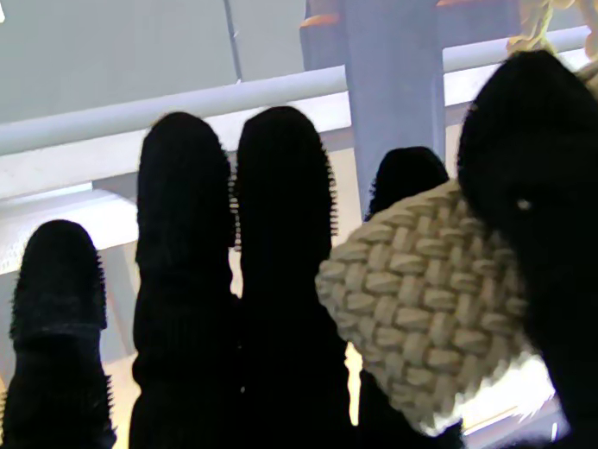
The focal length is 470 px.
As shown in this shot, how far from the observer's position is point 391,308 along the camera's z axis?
0.248 feet

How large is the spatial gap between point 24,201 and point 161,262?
0.852 ft

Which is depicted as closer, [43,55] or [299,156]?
[299,156]

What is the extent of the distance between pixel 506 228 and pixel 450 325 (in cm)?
1.7

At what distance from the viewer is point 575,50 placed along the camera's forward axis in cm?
44.0

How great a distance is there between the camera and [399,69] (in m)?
0.379

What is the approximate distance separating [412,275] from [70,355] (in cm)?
7.8

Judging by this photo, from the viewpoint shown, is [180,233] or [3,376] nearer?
[180,233]

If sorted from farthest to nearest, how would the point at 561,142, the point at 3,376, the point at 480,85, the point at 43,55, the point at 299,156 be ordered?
the point at 480,85 → the point at 3,376 → the point at 43,55 → the point at 299,156 → the point at 561,142

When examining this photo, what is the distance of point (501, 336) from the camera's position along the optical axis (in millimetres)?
72

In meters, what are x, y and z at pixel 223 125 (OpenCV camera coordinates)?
(-0.054, -0.070, 0.337)

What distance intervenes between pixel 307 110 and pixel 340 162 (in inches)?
1.95

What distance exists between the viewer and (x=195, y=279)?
9.0 centimetres

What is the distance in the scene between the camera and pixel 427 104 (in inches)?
15.59

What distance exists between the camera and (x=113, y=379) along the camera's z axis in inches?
13.75

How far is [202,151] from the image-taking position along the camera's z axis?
0.091 meters

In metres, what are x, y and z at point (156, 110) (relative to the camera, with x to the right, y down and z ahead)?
(-0.097, -0.077, 0.317)

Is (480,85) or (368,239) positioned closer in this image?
(368,239)

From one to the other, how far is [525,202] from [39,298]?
0.099m

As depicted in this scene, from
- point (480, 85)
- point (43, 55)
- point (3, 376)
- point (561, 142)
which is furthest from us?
point (480, 85)

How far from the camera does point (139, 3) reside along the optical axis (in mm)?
299

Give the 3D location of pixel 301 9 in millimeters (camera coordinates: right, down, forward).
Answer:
(1, -152, 339)

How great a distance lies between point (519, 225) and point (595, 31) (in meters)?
0.479
